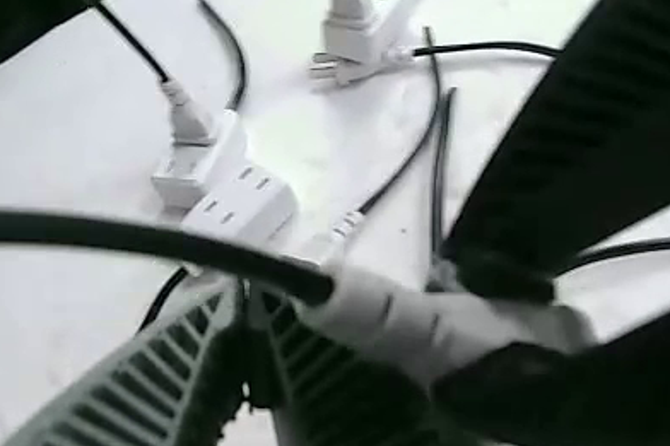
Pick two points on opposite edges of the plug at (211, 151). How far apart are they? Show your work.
Actual size ≈ 5.2 cm
Edges: (161, 195), (242, 126)
Apparent size = √((242 - 161)² + (195 - 126)²) = 106 px
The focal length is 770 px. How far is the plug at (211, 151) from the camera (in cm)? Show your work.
Distance from the camera = focal length · actual size / apparent size = 770 · 5.2 / 106 = 37.8 cm
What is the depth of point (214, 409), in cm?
10.6
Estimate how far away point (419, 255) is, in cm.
31.3
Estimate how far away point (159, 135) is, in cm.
41.5
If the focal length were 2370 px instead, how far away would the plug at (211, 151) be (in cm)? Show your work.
Distance from the camera = focal length · actual size / apparent size = 2370 · 5.2 / 106 = 116.3 cm
